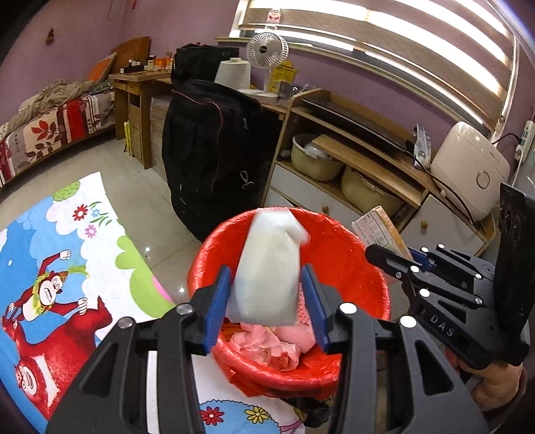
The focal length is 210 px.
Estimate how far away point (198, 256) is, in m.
0.234
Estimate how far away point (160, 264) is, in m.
0.890
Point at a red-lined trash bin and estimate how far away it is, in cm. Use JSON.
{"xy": [335, 252], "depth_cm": 33.2}
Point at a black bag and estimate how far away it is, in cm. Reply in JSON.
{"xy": [196, 62], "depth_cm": 66.9}
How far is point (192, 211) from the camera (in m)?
0.883
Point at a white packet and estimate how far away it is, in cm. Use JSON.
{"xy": [264, 292], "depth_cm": 10.5}
